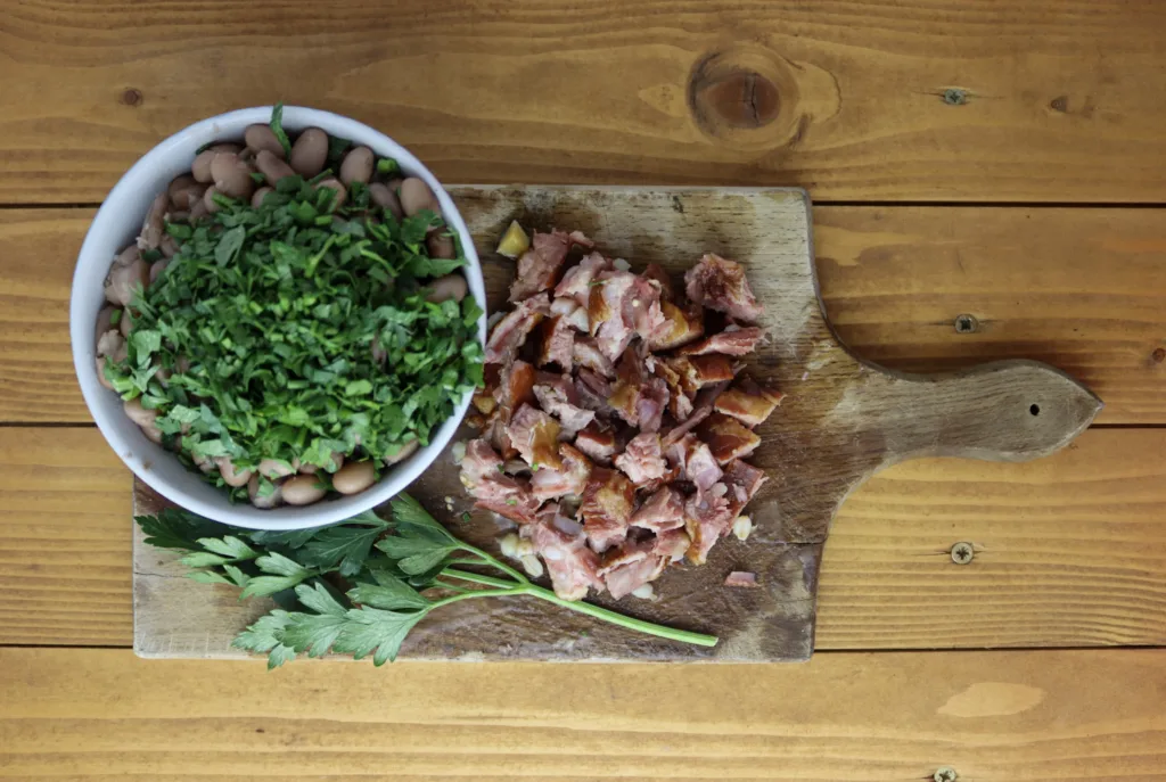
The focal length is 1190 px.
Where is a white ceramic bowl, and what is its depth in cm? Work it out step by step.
Location: (129, 225)
Endpoints: (205, 120), (251, 526)
Size in the image = sqrt((251 - 205)^2 + (526 - 120)^2) = 409 px
Actual size: about 16.1 cm
Depth = focal length * actual size / size in the image = 1190 * 16.1 / 409 = 46.8 cm
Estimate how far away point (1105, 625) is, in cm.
59.1
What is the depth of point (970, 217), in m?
0.574
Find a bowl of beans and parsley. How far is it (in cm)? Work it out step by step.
Location: (277, 320)
Endpoints: (273, 526), (280, 106)
Size in the image = sqrt((280 - 273)^2 + (526 - 106)^2) = 420 px
Actual size: about 16.1 cm
Depth = focal length * actual size / size in the image = 1190 * 16.1 / 420 = 45.6 cm
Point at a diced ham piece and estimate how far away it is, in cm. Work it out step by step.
Location: (565, 558)
Endpoints: (536, 521), (588, 589)
Size in the image = sqrt((588 - 536)^2 + (589 - 521)^2) = 86 px
Actual size: about 3.8 cm
Depth = focal length * actual size / size in the image = 1190 * 3.8 / 86 = 52.6 cm
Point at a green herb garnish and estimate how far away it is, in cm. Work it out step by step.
Location: (370, 578)
Endpoints: (146, 541), (715, 639)
Size in the image = sqrt((715 - 146)^2 + (639 - 541)^2) = 577 px
Actual size: about 25.3 cm
Depth = focal length * actual size / size in the image = 1190 * 25.3 / 577 = 52.2 cm
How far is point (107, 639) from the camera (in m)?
0.573
